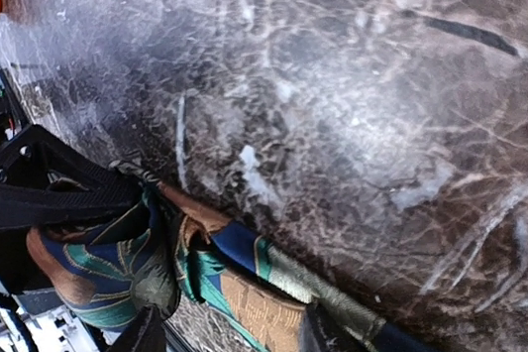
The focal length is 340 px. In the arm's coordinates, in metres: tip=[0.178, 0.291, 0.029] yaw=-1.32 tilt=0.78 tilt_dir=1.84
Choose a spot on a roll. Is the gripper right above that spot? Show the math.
Roll: pixel (97, 271)
Where the gripper would land: (260, 296)
Gap right in the image ≈ -0.049 m
Gap up in the image ≈ -0.002 m
Image right, in the arm's axes = (cos(yaw), sin(yaw)) = (cos(-1.32), sin(-1.32)) = (0.248, -0.969)
Image up, in the arm's axes = (-sin(yaw), cos(yaw)) = (0.969, 0.248)
Move = gap right × image right + gap up × image up = -0.049 × (0.248, -0.969) + (-0.002) × (0.969, 0.248) = (-0.014, 0.047) m
New position = tip + move = (0.178, 0.291) + (-0.014, 0.047) = (0.164, 0.338) m
Length of the move = √((-0.014)² + 0.047²) = 0.049 m
Lined up (within 0.02 m)? 0.049 ≥ 0.02, so no
